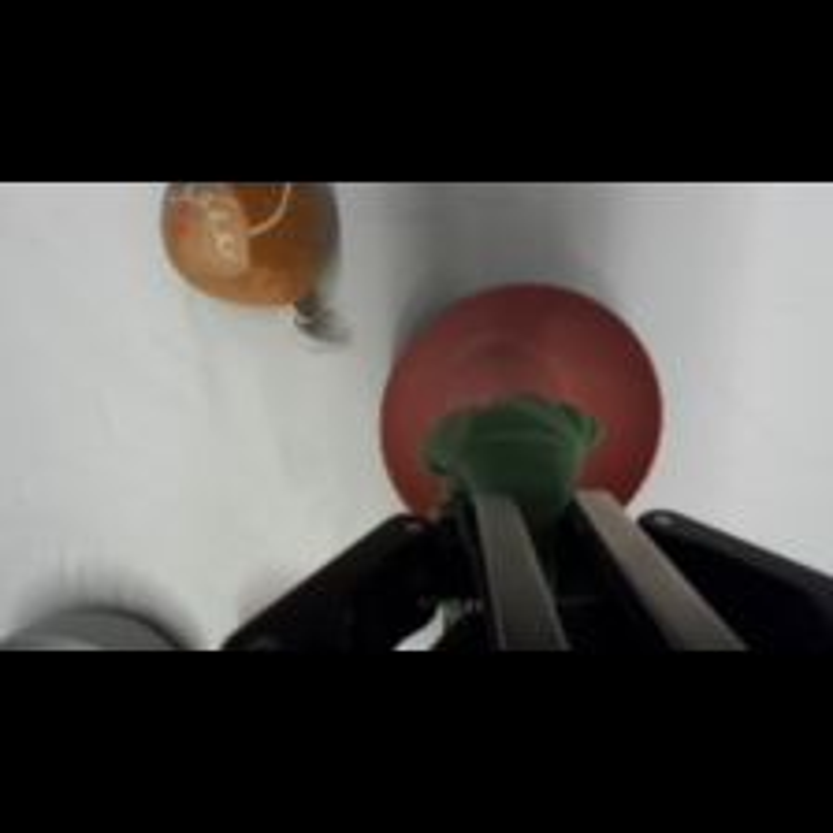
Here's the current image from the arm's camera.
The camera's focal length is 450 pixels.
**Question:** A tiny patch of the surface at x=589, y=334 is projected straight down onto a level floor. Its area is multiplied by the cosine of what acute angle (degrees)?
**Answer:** 62°.

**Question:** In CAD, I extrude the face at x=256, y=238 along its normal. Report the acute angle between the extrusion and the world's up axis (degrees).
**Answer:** 23°.

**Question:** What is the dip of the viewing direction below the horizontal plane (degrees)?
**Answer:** 78°.

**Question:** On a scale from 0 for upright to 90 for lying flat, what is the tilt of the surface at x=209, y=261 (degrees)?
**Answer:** 58°.

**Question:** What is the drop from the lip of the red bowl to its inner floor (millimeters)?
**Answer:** 51 mm.

